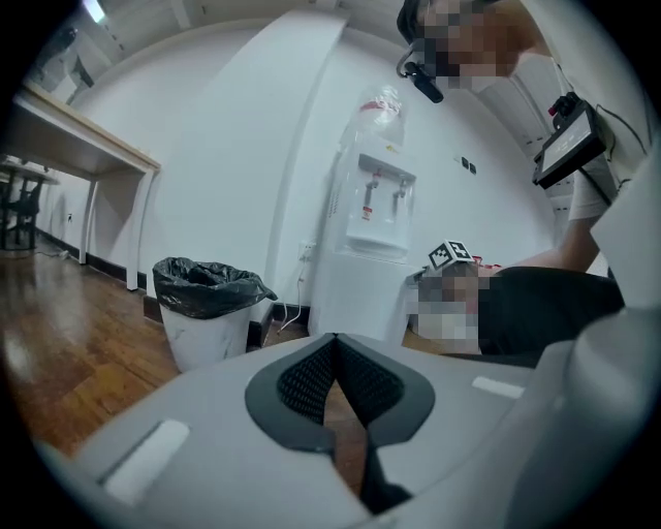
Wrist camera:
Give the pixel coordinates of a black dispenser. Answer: I can't spot any black dispenser.
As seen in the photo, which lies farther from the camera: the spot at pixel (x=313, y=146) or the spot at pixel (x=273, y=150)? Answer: The spot at pixel (x=313, y=146)
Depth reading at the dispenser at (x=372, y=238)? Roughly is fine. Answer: Roughly 52 cm
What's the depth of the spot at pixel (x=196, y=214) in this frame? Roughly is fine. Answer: Roughly 44 cm
